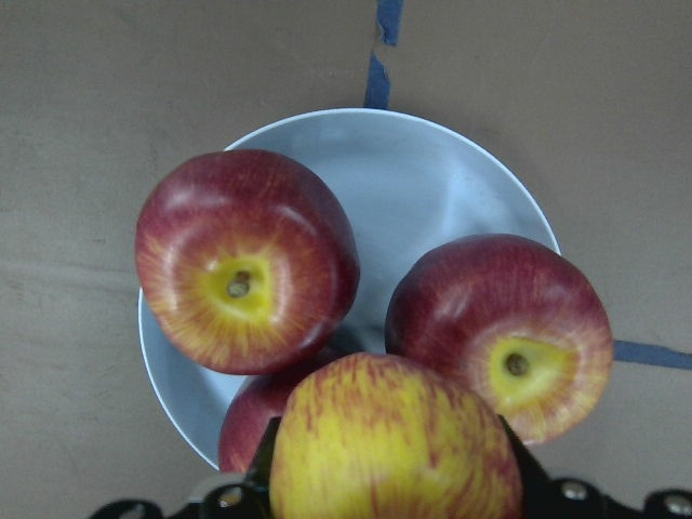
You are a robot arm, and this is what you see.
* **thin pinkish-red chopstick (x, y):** not in this picture
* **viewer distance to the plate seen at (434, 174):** 209 millimeters
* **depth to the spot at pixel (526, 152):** 216 millimeters
